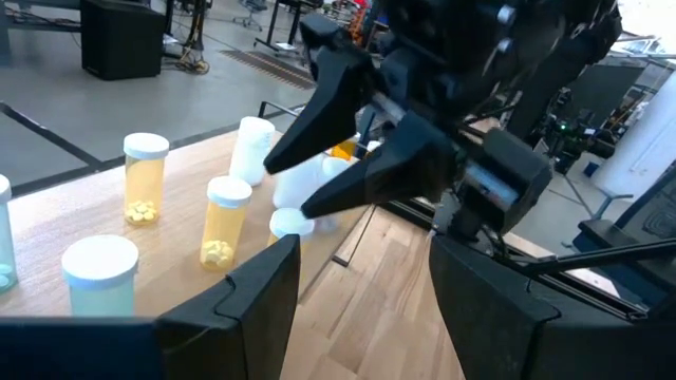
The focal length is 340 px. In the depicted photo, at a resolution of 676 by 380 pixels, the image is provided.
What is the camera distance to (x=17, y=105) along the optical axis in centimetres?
205.9

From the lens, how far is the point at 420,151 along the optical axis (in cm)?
19.1

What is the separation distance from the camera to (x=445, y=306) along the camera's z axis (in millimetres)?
94

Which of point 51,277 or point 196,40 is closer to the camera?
point 51,277

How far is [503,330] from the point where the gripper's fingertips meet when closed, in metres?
0.048

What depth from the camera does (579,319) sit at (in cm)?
5.8

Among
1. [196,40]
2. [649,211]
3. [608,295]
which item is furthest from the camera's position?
[196,40]

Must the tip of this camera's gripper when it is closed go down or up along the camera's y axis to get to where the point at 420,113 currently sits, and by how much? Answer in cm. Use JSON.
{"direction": "up", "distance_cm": 6.9}

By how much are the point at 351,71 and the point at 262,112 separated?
11.24 inches

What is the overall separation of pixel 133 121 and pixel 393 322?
251.5 centimetres

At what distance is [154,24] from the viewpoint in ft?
9.384

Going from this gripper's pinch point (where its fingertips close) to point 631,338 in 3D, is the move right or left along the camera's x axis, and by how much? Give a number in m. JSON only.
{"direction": "right", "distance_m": 0.026}

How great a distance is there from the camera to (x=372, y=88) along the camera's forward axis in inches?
9.44

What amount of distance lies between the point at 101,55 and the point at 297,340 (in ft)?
10.248

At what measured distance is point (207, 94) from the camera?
3218 mm

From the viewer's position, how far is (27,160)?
1692 mm

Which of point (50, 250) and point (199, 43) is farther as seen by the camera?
point (199, 43)

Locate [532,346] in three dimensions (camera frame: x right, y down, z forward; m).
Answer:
(0.034, 0.027, 0.059)

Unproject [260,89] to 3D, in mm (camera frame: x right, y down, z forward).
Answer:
(-900, -1169, 3852)

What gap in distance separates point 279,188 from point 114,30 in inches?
120.38

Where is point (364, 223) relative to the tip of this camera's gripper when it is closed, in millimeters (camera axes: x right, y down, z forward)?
(36, 38, 529)

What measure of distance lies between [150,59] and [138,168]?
11.052 ft

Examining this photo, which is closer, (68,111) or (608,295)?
(608,295)

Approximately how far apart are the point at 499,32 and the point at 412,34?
48 mm

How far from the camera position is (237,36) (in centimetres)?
543.2

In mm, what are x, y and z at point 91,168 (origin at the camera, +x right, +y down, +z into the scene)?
(-1326, -130, 1806)

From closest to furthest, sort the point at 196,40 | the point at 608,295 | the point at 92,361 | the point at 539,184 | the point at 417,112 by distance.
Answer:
the point at 92,361, the point at 539,184, the point at 417,112, the point at 608,295, the point at 196,40
